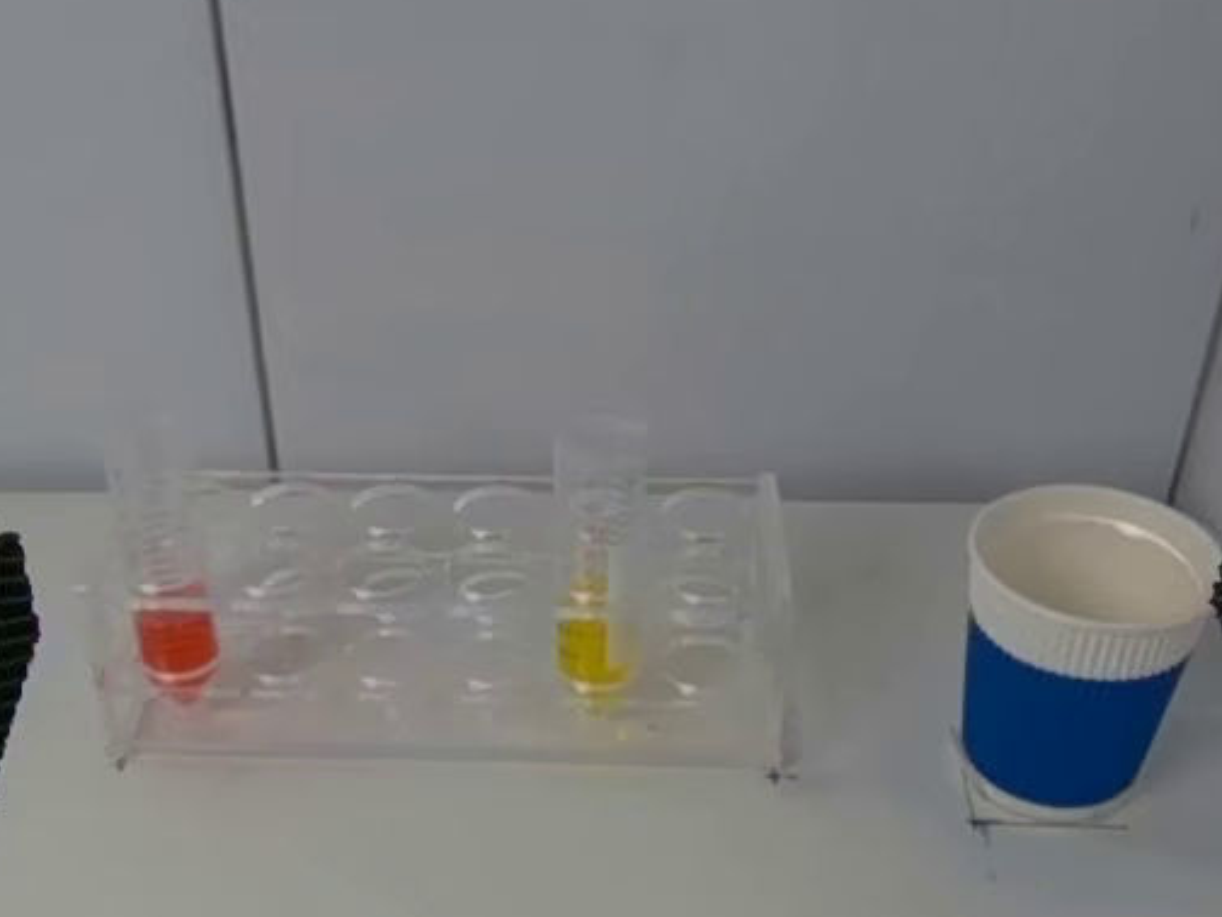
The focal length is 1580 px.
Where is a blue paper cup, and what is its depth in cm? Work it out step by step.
Location: (1089, 564)
Edge pixels: (1080, 818), (1098, 489)
Size in pixels = sqrt((1098 - 1080)^2 + (818 - 489)^2) = 329 px
Real size: about 10.7 cm
Distance from the camera = focal length * real size / size in pixels = 1580 * 10.7 / 329 = 51.4 cm
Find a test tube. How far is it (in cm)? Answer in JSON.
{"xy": [153, 479], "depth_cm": 57.4}
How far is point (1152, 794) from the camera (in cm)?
53.1
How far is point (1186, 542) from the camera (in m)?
0.493
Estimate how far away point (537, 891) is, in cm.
50.4
